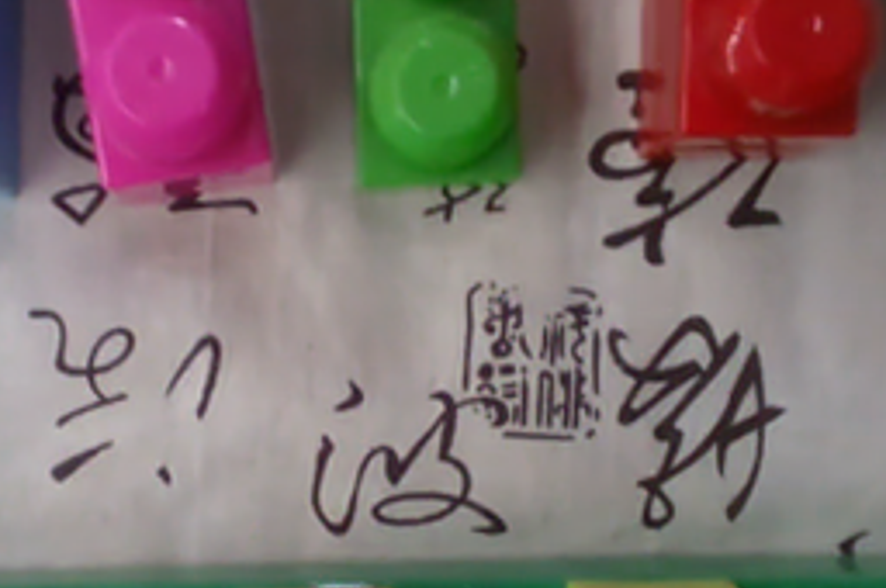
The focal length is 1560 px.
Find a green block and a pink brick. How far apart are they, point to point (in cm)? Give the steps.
Green block: pixel (410, 8), depth ≈ 28.5 cm
Pink brick: pixel (178, 136), depth ≈ 26.1 cm
Gap across the image ≈ 4.9 cm
Depth gap = 28.5 − 26.1 = 2.4 cm
Total distance = √(gap across the image² + depth gap²) = √(4.9² + 2.4²) = 5.5 cm
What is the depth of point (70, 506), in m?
0.317
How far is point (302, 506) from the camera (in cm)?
31.6
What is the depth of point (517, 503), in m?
0.315
